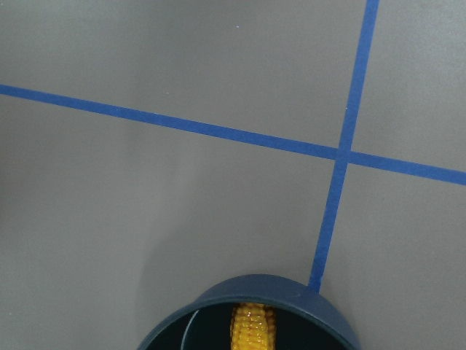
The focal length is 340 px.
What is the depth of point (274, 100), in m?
0.29
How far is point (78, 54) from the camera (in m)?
0.33
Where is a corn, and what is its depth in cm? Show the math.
Position in the image: (253, 327)
Opposite edges: (230, 326), (275, 326)
Size in the image = 275 − 230 = 45 px
Physical size ≈ 3.6 cm
Distance from the camera = focal length × physical size / size in the image = 340 × 3.6 / 45 = 27.2 cm
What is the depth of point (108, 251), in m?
0.32
